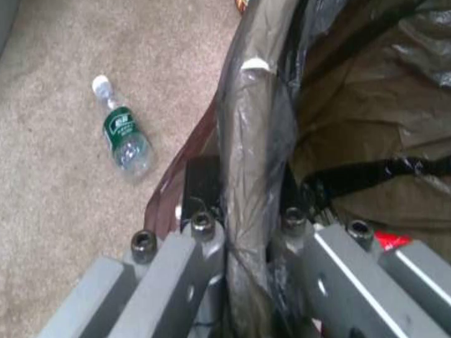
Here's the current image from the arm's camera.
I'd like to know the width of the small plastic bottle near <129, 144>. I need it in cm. 5.8
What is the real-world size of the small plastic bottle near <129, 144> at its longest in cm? 19.6
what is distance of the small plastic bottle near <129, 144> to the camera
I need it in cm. 53.5
